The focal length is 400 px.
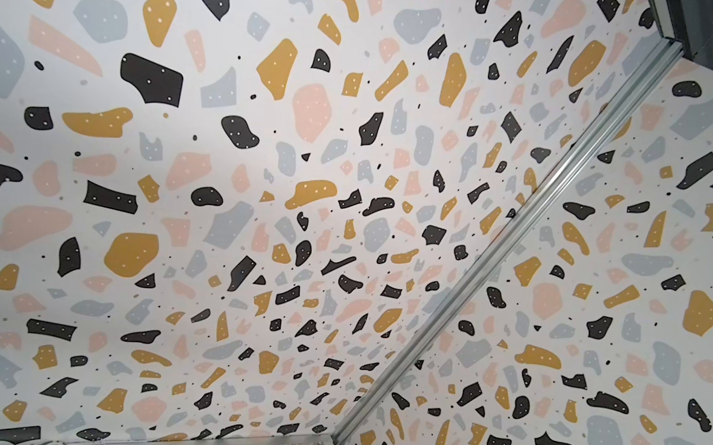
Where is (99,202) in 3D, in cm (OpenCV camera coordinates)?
(-27.5, -2.0, 41.3)

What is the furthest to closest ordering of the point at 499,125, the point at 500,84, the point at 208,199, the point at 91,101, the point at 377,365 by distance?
the point at 377,365, the point at 499,125, the point at 500,84, the point at 208,199, the point at 91,101

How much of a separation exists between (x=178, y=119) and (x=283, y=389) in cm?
53.1

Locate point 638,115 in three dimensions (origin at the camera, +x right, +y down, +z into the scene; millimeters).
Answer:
(467, -157, 774)

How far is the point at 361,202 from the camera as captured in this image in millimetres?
613

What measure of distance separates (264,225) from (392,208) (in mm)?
213

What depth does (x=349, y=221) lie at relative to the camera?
621 mm

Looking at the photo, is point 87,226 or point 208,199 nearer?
point 87,226

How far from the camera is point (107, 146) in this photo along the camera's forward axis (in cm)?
39.4

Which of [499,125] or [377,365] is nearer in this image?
[499,125]

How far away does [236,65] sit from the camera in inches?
16.89

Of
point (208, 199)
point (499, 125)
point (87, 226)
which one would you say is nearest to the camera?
point (87, 226)

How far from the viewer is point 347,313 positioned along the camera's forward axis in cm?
73.0

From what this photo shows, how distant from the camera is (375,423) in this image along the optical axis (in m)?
0.91

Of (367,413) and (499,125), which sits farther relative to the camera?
(367,413)

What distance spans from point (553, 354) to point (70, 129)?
78.9 cm

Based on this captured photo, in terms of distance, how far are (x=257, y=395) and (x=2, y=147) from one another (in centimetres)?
54.6

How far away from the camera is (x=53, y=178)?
38.0 centimetres

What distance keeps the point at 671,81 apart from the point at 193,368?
890 millimetres

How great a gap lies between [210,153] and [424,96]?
0.947 feet

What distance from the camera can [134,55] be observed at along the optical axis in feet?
1.23

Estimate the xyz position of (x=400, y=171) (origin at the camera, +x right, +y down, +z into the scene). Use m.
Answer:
(0.061, -0.065, 0.623)

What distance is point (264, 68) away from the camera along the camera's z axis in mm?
446
